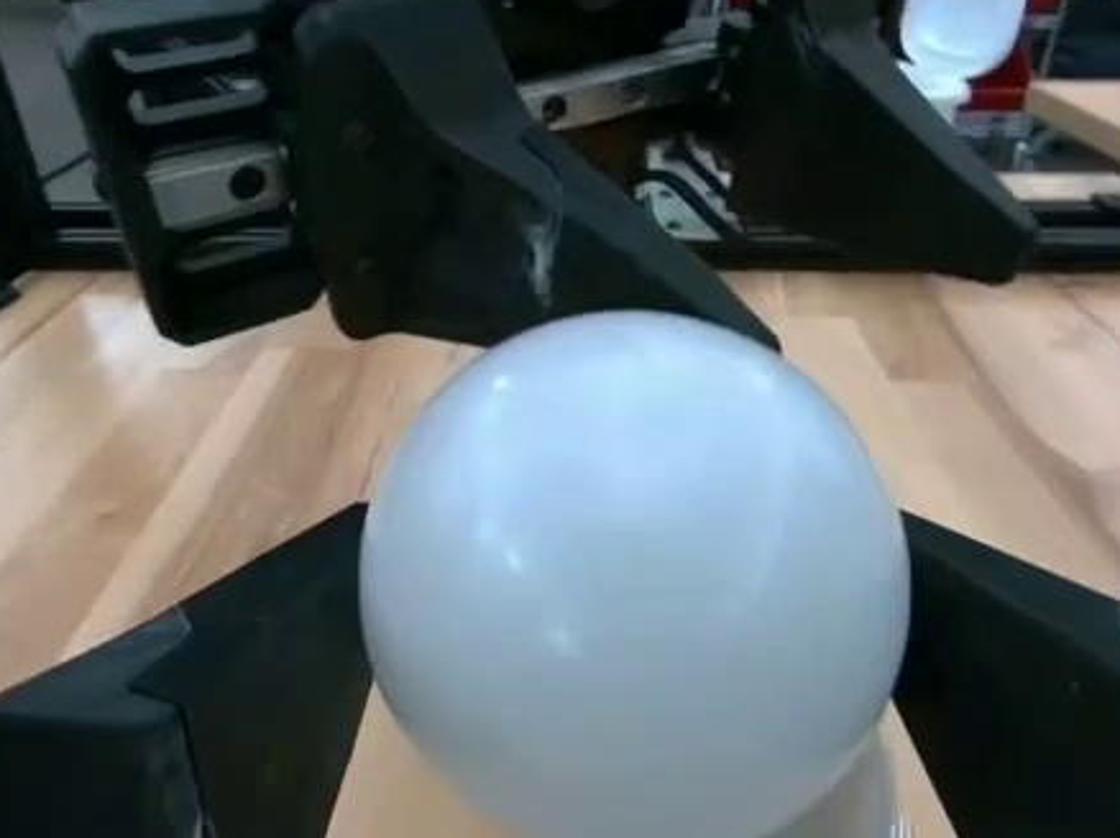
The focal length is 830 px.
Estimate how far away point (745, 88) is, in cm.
17.1
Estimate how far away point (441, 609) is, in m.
0.081
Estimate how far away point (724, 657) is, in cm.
7.6
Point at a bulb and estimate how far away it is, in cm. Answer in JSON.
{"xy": [635, 588], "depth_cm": 7.7}
